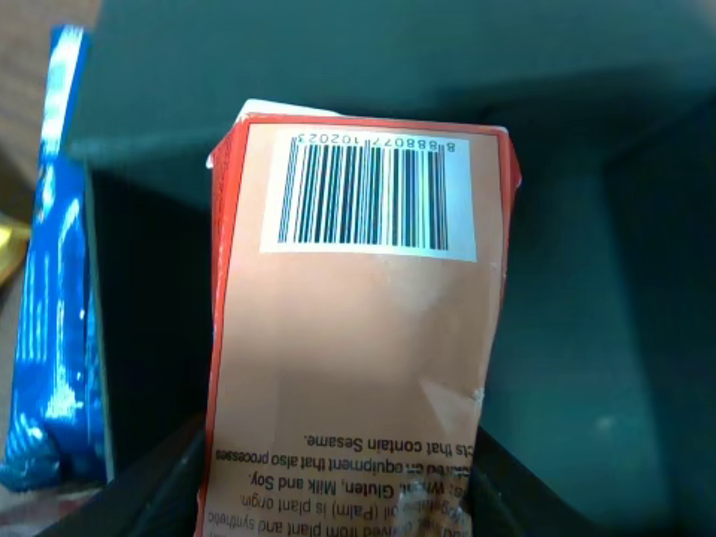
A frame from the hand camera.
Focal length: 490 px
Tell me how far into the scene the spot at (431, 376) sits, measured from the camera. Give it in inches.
3.3 inches.
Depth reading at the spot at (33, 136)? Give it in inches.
8.2 inches.
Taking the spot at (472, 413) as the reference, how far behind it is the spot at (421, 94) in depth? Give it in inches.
2.2 inches.
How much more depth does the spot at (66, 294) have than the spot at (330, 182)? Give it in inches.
2.8 inches.
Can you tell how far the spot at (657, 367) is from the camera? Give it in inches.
8.0 inches.
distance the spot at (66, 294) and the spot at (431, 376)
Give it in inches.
5.4 inches.
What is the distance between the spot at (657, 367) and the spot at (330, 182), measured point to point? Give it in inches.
7.1 inches.
